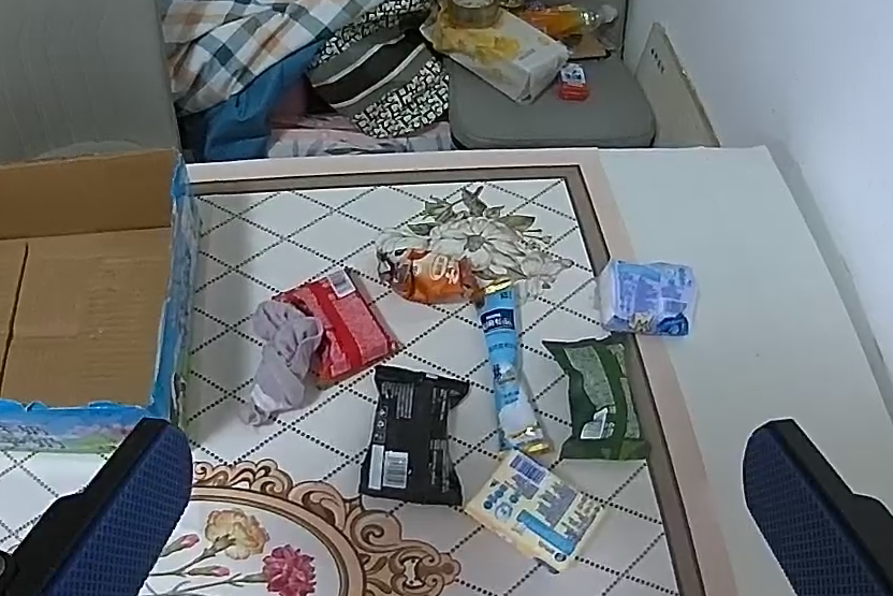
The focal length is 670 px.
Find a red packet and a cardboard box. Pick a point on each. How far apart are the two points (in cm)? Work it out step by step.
Red packet: pixel (355, 340), depth ≈ 56.5 cm
Cardboard box: pixel (28, 298), depth ≈ 56.1 cm
Gap across the image ≈ 34.6 cm
Depth gap = 56.5 − 56.1 = 0.4 cm
Distance = √(gap across the image² + depth gap²) = √(34.6² + 0.4²) = 34.6 cm
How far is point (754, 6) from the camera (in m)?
0.911
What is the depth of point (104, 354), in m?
0.540
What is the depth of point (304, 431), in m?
0.537
